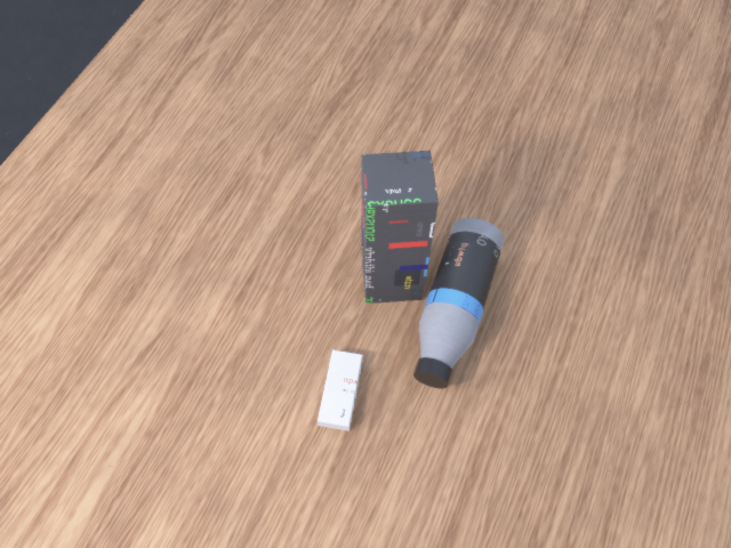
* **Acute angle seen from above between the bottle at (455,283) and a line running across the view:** 71 degrees
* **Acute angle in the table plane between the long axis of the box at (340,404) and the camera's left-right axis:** 80 degrees
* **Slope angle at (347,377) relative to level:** 0 degrees
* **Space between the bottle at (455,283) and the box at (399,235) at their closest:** 0.6 centimetres
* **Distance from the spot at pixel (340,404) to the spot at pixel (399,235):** 15.0 centimetres
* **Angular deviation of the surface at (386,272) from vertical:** 0 degrees
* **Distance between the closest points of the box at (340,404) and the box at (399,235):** 5.4 centimetres
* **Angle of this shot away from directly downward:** 28 degrees
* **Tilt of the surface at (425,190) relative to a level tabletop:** 0 degrees
